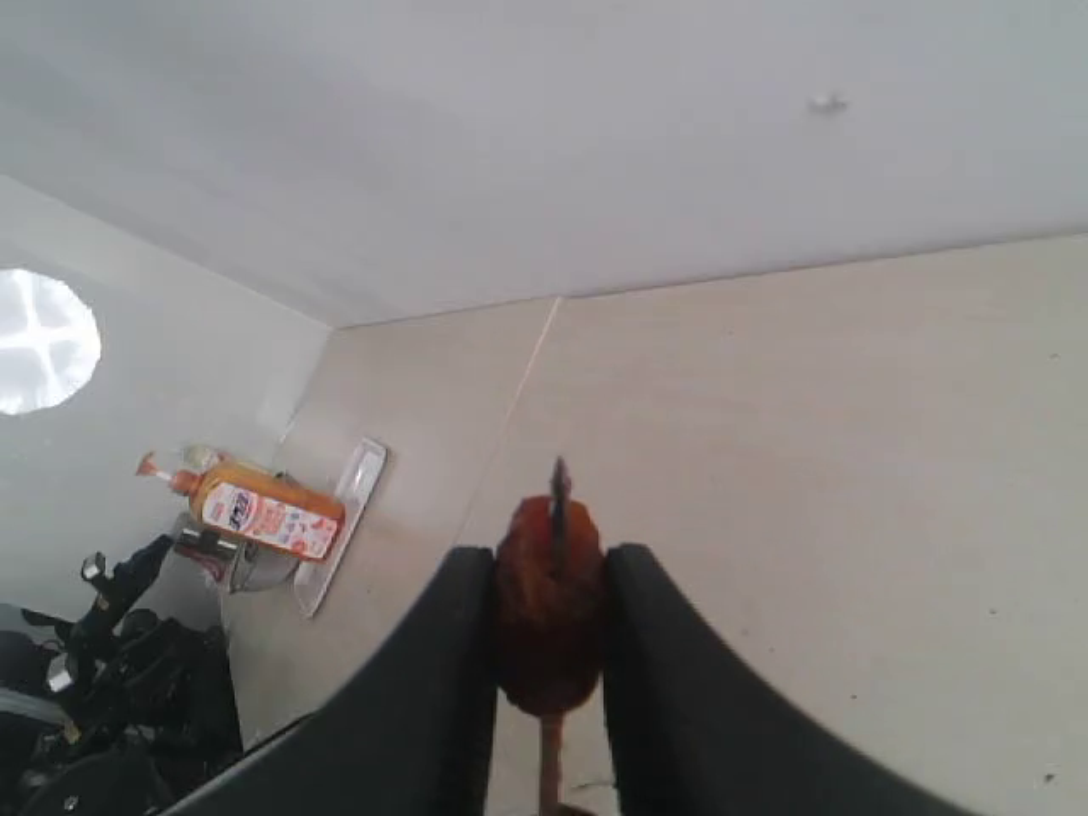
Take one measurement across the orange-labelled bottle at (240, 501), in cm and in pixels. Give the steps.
True size ≈ 28.6 cm
Endpoints: (139, 463), (335, 537)
Size in pixels = √((335 − 139)² + (537 − 463)²) = 210 px
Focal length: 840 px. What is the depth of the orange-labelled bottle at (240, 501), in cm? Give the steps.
Depth = focal length × true size / size in pixels = 840 × 28.6 / 210 = 114.4 cm
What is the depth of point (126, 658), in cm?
146.1
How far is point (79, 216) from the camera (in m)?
1.87
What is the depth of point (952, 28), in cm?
29.8
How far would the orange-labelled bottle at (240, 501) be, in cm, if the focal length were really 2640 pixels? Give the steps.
Depth = focal length × true size / size in pixels = 2640 × 28.6 / 210 = 359.5 cm
